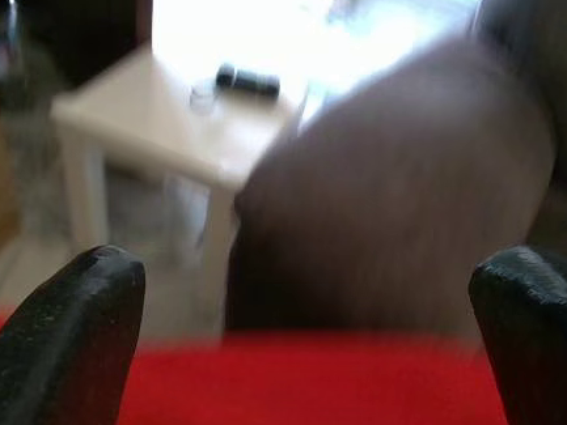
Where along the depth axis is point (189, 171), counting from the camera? 79.3 cm
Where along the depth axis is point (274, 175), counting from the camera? 47.0 cm
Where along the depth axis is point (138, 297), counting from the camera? 9.9 cm
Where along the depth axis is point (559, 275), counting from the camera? 8.5 cm
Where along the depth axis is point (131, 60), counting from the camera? 98.4 cm
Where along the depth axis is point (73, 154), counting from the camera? 87.5 cm
